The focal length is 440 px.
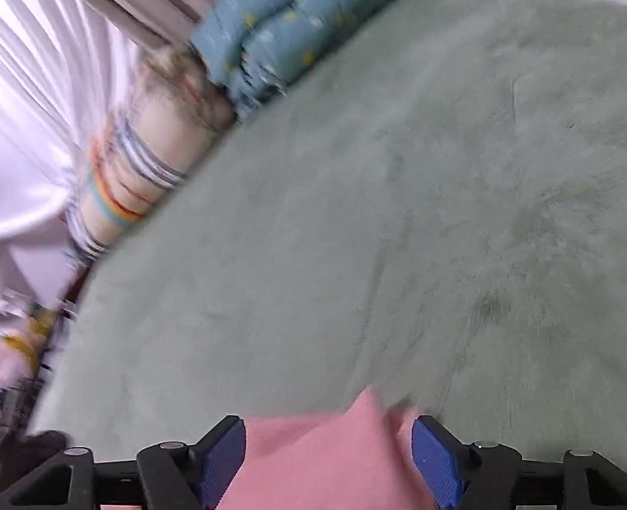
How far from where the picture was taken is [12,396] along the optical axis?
1.06 m

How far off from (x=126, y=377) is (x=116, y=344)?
0.14 metres

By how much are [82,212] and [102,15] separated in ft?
2.49

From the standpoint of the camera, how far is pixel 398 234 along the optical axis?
338mm

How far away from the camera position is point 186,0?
1.33 metres

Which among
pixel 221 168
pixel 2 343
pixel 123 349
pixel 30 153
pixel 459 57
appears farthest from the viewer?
pixel 30 153

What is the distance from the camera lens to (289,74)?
3.354 feet

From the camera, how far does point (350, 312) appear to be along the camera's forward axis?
322 millimetres

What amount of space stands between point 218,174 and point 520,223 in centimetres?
73.5

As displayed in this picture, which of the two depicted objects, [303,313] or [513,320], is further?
[303,313]

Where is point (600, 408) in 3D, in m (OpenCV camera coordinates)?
(0.126, 0.062, 0.150)

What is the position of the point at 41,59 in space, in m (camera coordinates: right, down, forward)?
(-1.095, -0.844, 1.387)

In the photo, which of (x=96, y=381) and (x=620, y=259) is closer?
(x=620, y=259)

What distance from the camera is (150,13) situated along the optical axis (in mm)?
1320

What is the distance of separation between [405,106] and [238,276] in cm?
28.5

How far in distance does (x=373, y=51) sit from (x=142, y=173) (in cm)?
73.2

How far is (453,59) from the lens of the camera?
0.50 metres

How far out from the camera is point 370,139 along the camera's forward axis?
0.49 metres

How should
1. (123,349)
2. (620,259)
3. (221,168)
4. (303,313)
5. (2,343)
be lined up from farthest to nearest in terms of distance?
(2,343)
(221,168)
(123,349)
(303,313)
(620,259)

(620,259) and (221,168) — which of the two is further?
(221,168)

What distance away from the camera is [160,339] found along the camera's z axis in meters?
0.55

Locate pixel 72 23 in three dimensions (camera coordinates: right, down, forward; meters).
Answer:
(-0.928, -0.944, 1.328)

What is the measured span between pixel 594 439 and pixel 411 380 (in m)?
0.12
